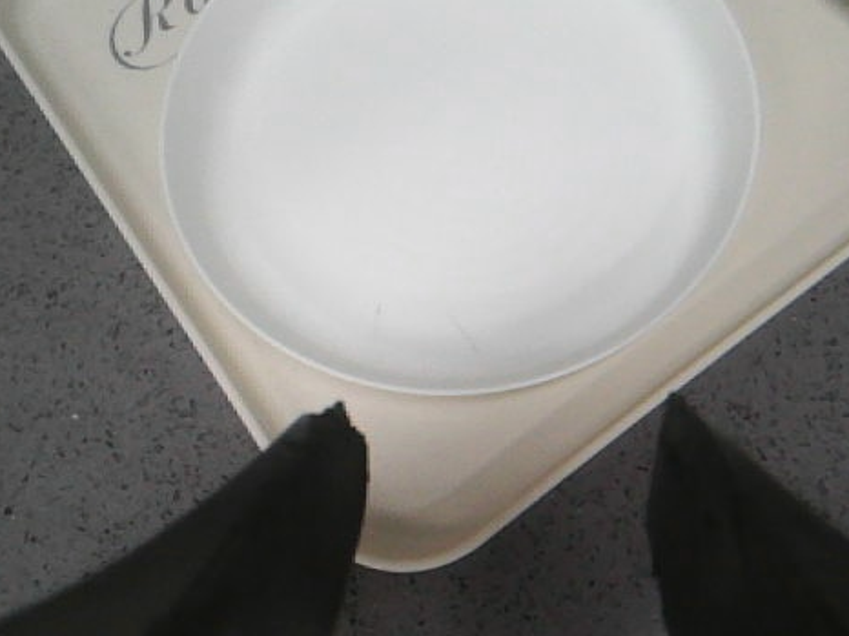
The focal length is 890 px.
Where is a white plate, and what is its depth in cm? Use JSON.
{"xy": [461, 115], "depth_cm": 29.8}
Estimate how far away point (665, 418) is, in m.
0.118
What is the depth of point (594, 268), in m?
0.275
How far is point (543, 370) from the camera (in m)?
0.254
